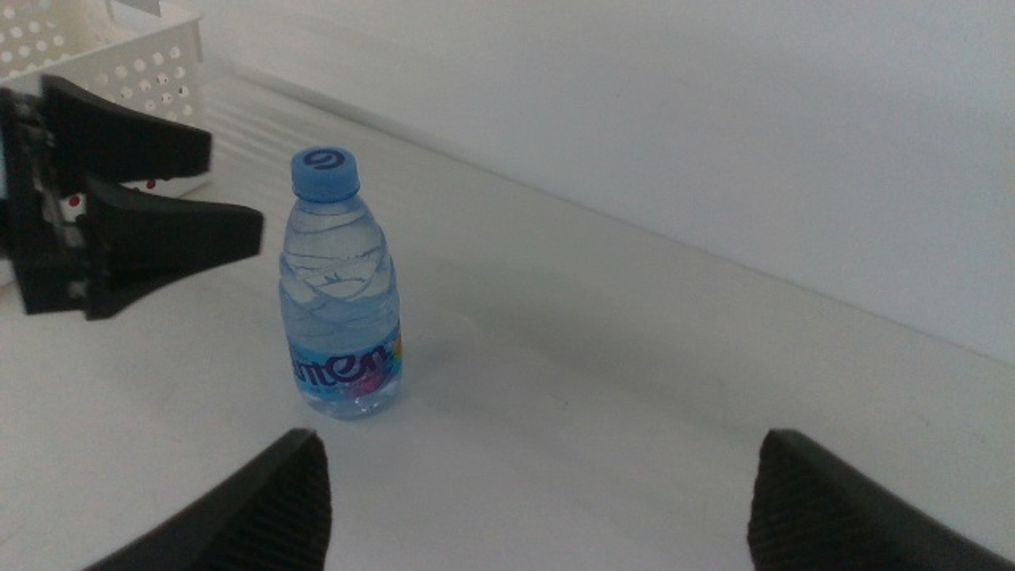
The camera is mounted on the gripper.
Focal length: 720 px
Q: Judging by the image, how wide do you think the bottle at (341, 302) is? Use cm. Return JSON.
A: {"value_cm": 6.2}
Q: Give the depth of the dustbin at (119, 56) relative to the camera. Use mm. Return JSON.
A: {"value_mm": 503}
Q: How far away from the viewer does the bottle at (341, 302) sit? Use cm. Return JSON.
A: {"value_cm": 38.0}
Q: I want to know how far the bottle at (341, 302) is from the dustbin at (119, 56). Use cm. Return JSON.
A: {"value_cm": 27.7}
